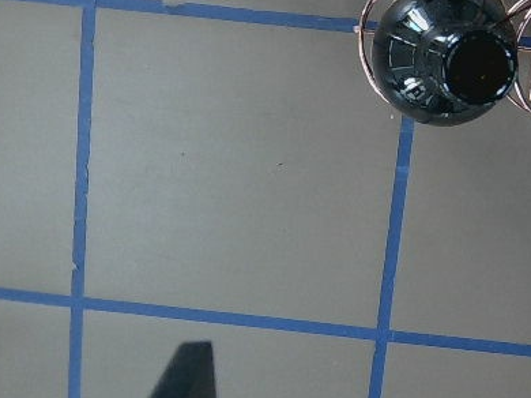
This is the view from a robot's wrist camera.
Relative to my fingers, the bottle at pixel (444,42) is on my right.
Seen from the hand camera, aiming at the bottle at pixel (444,42) calls for a shift up.
In the pointing direction, the distance still to close between the jaws and the bottle at pixel (444,42) is 7.1 centimeters.
